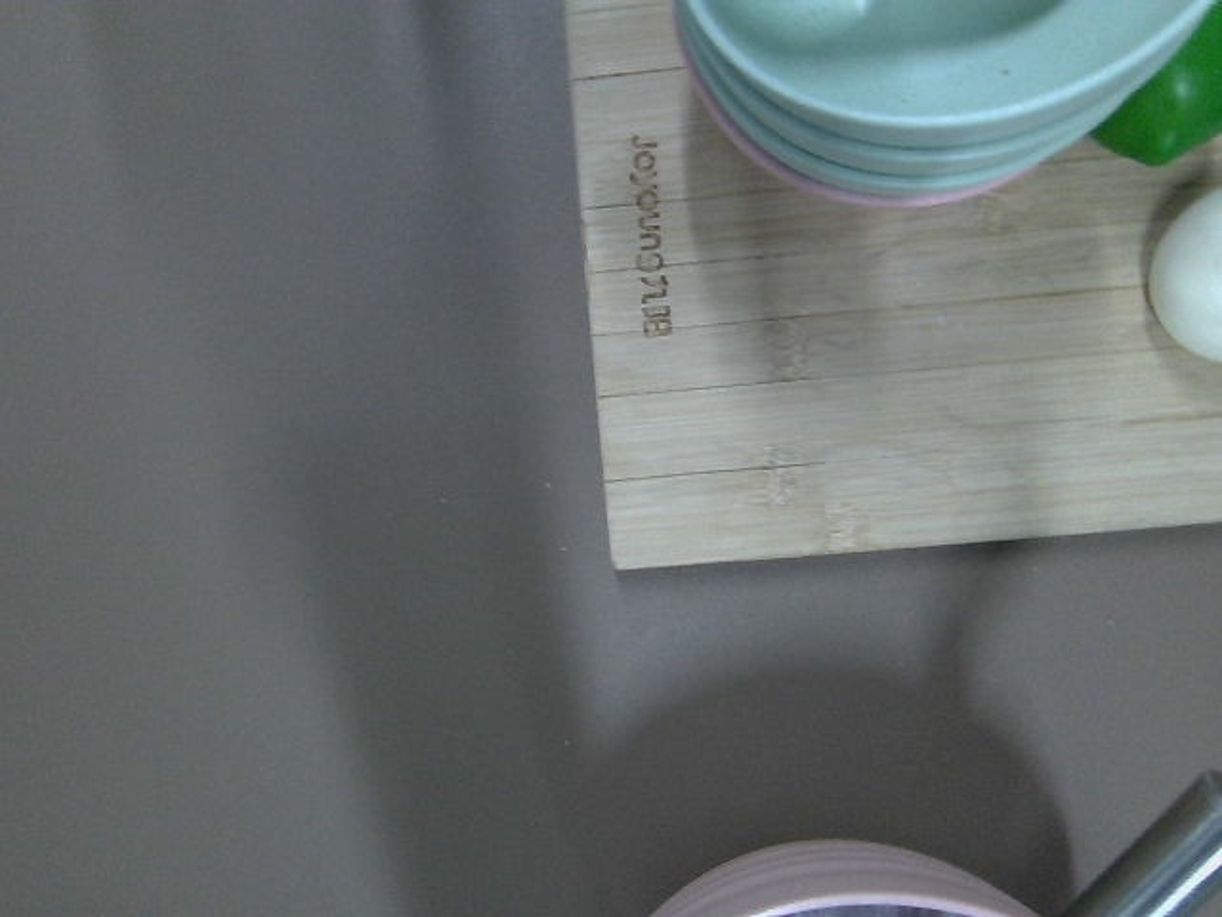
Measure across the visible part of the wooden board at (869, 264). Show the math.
Real span: about 19.6 cm
Opposite edges: (589, 285), (1151, 243)
Span in pixels = sqrt((1151 - 589)^2 + (285 - 243)^2) = 564 px
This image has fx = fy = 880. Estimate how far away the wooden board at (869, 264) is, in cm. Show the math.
Distance = focal length * real span / span in pixels = 880 * 19.6 / 564 = 30.6 cm
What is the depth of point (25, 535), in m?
0.35
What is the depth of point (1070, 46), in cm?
21.4
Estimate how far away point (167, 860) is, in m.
0.36
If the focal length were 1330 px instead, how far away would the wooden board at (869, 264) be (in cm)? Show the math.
Distance = focal length * real span / span in pixels = 1330 * 19.6 / 564 = 46.2 cm
